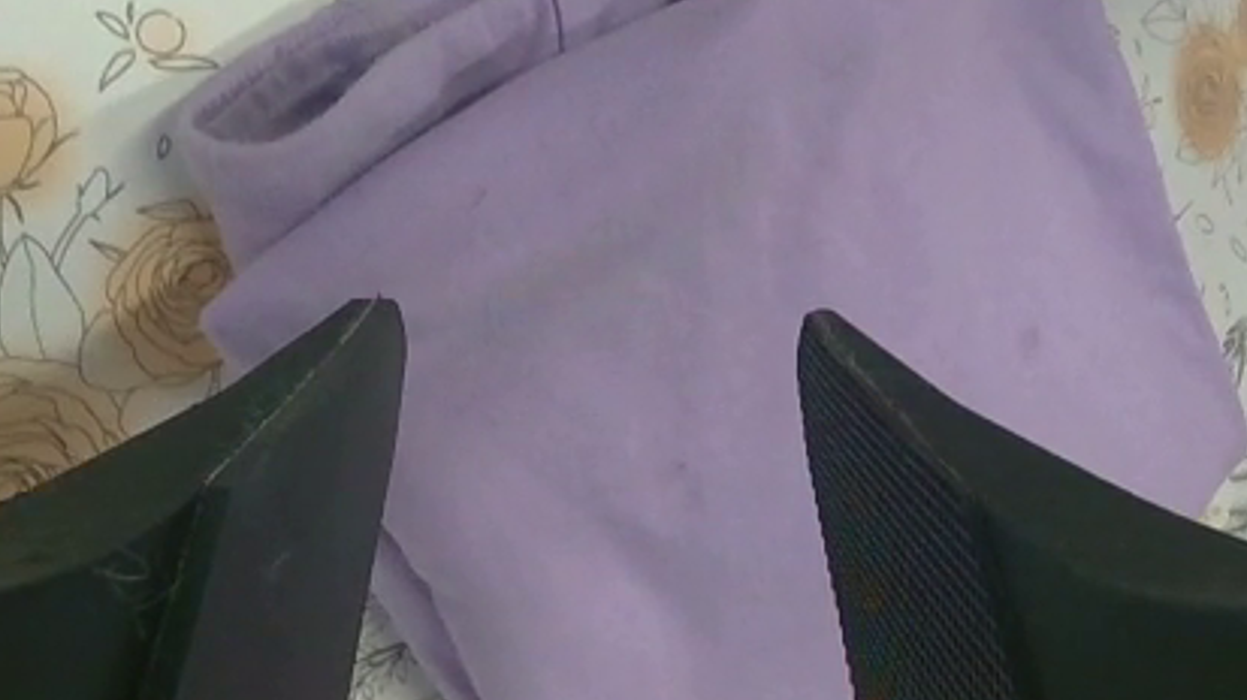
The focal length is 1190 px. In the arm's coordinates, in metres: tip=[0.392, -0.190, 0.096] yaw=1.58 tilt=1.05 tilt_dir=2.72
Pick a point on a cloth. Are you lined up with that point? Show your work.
Cloth: pixel (608, 170)
Where the gripper would land if it went straight down: (412, 307)
Gap right in the image ≈ 0.036 m
Gap up in the image ≈ 0.023 m
Image right, in the arm's axes = (cos(yaw), sin(yaw)) = (cos(1.58), sin(1.58)) = (-0.009, 1.000)
Image up, in the arm's axes = (-sin(yaw), cos(yaw)) = (-1.000, -0.009)
Move = gap right · image right + gap up · image up = 0.036 · (-0.009, 1.000) + 0.023 · (-1.000, -0.009) = (-0.023, 0.036) m
Goal = tip + move = (0.392, -0.190) + (-0.023, 0.036) = (0.369, -0.154) m
Length of the move = √((-0.023)² + 0.036²) = 0.043 m
Lined up (within 0.02 m)? 0.043 ≥ 0.02, so no
